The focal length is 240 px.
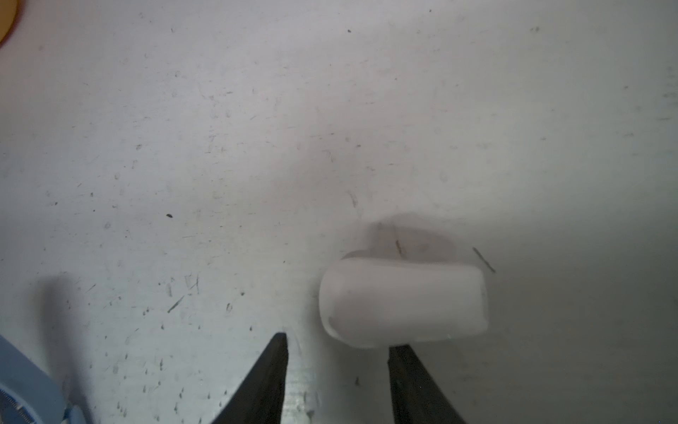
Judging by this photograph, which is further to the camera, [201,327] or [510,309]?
[201,327]

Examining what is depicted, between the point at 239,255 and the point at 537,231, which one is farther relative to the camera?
the point at 239,255

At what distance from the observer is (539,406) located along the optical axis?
0.094m

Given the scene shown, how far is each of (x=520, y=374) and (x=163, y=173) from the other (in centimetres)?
20.2

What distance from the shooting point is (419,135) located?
12.0 centimetres

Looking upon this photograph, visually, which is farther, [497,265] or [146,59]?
[146,59]

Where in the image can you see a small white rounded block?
[402, 300]

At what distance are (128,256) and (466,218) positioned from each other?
18.4cm

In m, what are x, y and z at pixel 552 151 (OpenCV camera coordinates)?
(0.097, -0.024, 0.108)

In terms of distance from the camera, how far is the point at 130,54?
0.165 metres

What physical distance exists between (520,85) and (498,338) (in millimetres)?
110

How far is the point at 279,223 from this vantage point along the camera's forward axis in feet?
0.410

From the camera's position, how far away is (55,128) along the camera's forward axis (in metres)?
0.165

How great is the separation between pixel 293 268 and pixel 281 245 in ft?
0.041

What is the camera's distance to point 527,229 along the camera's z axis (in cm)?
10.5

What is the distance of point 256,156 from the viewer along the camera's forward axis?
134 millimetres

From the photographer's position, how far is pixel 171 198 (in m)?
0.139

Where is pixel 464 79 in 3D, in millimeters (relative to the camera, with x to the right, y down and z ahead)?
(64, -61, 121)
